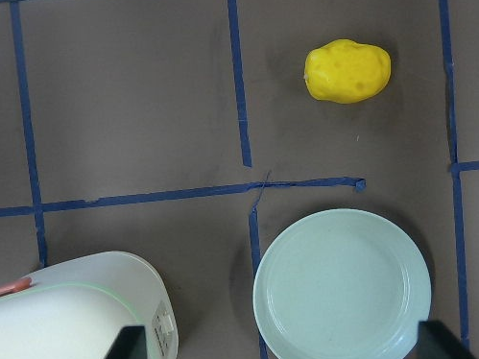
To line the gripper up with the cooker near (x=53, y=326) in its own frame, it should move 15.9 centimetres to the left and 7.5 centimetres down.
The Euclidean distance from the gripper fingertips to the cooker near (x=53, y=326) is 24.6 centimetres.
